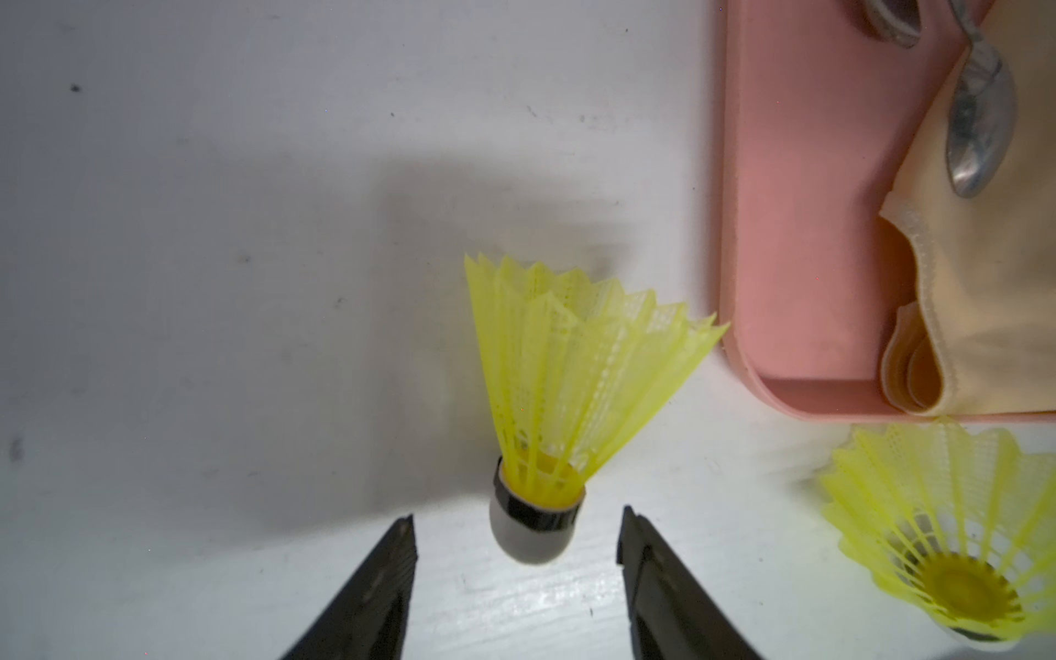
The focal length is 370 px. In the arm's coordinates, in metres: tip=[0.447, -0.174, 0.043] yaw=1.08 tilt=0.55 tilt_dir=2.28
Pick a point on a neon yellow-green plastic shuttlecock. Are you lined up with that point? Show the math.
Neon yellow-green plastic shuttlecock: pixel (940, 510)
Spot straight below the gripper: (523, 532)
Offset right in the picture ≈ 0.155 m
Offset up in the picture ≈ -0.011 m (measured in the arm's xy plane; from this camera angle, the point appears above the landing spot)
Picture right, in the arm's axes = (cos(yaw), sin(yaw)) = (cos(1.08), sin(1.08)) = (0.471, 0.882)
Picture up, in the arm's axes = (-sin(yaw), cos(yaw)) = (-0.882, 0.471)
Move = offset right × picture right + offset up × picture up = 0.155 × (0.471, 0.882) + (-0.011) × (-0.882, 0.471) = (0.083, 0.132) m
Target = tip + move = (0.447, -0.174) + (0.083, 0.132) = (0.530, -0.042) m
Distance to move = √(0.083² + 0.132²) = 0.156 m
Lined up (within 0.02 m)? 0.156 ≥ 0.02, so no
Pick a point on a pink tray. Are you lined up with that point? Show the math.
Pink tray: pixel (830, 94)
Spot straight below the gripper: (523, 532)
Offset right in the picture ≈ 0.118 m
Offset up in the picture ≈ 0.130 m
Picture right, in the arm's axes = (cos(yaw), sin(yaw)) = (cos(1.08), sin(1.08)) = (0.471, 0.882)
Picture up, in the arm's axes = (-sin(yaw), cos(yaw)) = (-0.882, 0.471)
Move = offset right × picture right + offset up × picture up = 0.118 × (0.471, 0.882) + 0.130 × (-0.882, 0.471) = (-0.059, 0.165) m
Target = tip + move = (0.447, -0.174) + (-0.059, 0.165) = (0.388, -0.009) m
Distance to move = √((-0.059)² + 0.165²) = 0.175 m
Lined up (within 0.02 m)? 0.175 ≥ 0.02, so no
